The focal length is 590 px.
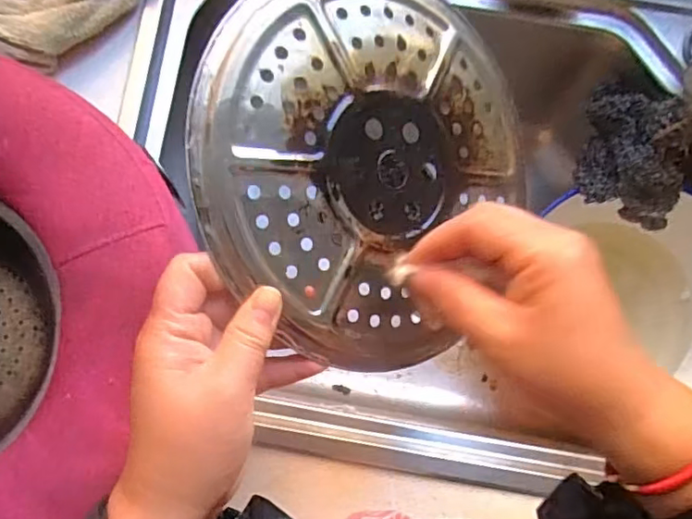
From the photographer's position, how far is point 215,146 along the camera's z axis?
0.271m

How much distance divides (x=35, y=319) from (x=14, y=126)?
0.158 meters

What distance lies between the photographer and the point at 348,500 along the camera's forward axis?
0.439m

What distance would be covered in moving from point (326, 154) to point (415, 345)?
0.366 feet

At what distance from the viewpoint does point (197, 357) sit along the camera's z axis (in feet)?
0.852

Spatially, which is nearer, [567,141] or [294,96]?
[294,96]

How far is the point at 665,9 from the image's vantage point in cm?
55.6

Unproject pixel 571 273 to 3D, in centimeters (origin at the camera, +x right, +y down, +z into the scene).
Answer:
(9.2, 0.7, 24.3)

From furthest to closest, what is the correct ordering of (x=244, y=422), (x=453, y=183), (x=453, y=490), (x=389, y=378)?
1. (x=389, y=378)
2. (x=453, y=490)
3. (x=453, y=183)
4. (x=244, y=422)

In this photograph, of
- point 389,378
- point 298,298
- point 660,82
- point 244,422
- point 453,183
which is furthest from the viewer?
point 389,378

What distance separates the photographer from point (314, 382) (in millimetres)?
675

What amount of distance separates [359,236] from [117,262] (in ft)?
0.594

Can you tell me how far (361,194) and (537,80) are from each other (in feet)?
1.568

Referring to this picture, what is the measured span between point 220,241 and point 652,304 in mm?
594

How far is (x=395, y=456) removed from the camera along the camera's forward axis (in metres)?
0.470

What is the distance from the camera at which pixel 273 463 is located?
43.5cm

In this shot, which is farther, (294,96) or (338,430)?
(338,430)

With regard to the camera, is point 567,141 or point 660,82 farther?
point 567,141

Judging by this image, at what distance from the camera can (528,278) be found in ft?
0.817

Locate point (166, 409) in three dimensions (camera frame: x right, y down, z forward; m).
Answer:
(-0.077, 0.065, 0.245)

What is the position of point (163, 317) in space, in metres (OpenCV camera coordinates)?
(-0.082, 0.027, 0.259)

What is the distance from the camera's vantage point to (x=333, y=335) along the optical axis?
296 mm

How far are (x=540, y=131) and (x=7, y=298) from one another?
1.909 ft
